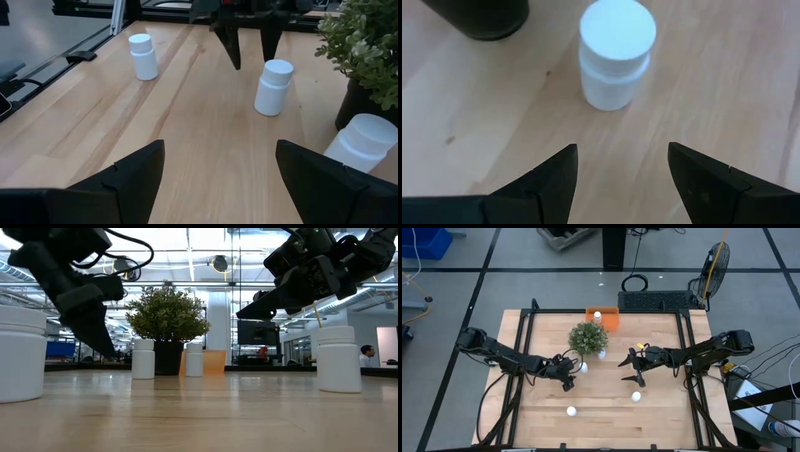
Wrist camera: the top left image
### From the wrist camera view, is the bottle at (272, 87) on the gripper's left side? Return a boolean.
False

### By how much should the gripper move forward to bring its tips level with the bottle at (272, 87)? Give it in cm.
15.7 centimeters

